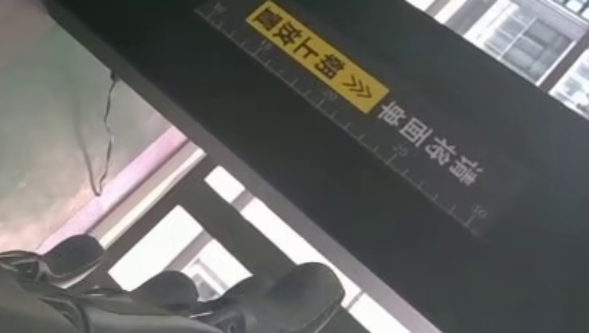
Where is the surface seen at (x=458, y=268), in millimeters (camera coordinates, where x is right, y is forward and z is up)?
(70, 295, -45)

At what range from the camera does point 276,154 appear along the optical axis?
31.0 cm

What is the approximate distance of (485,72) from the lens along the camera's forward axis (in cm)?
33.8

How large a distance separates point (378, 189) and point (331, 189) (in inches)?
0.87

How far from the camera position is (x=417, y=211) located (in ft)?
1.00

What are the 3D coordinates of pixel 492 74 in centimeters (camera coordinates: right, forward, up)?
(9.8, 33.7, 4.8)

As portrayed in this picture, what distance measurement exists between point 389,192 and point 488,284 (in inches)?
2.25

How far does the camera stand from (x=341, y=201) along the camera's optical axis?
0.30m

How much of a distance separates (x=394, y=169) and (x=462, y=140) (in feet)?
0.12

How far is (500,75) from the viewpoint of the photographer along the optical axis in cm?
33.8

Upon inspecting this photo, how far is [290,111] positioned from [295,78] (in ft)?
0.06

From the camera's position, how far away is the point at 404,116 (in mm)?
324

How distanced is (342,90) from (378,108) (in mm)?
20

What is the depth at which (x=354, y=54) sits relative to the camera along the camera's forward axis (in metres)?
0.34

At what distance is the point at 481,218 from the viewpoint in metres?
0.31

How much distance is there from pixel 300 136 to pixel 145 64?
3.61 inches

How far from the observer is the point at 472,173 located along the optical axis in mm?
314

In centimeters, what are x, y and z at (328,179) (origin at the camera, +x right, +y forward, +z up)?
(1.5, 30.7, -0.6)
